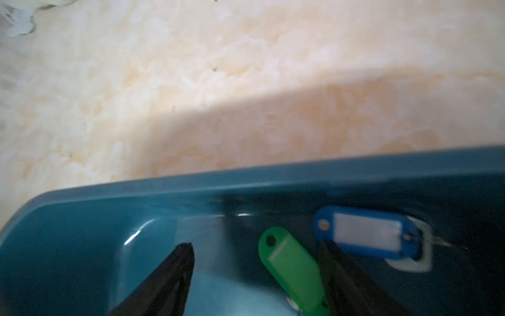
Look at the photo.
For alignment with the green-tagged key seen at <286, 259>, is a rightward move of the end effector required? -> yes
